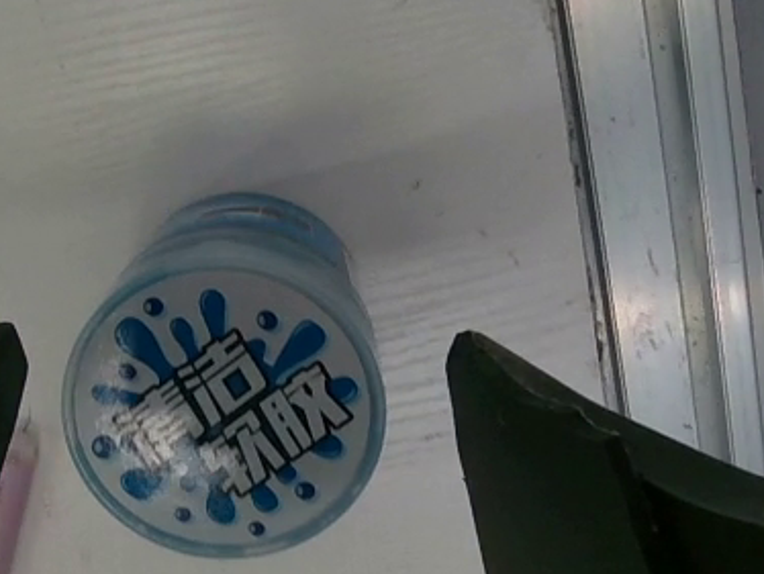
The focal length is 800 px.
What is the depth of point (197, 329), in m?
0.150
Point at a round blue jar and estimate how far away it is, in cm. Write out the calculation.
Position in the image: (223, 399)
Endpoints: (63, 410), (371, 348)
Apparent size = sqrt((371 - 63)^2 + (410 - 348)^2) = 314 px
Physical size: about 6.1 cm
Depth = focal length * physical size / apparent size = 800 * 6.1 / 314 = 15.5 cm
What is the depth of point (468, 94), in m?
0.206
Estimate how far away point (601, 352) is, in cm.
22.3
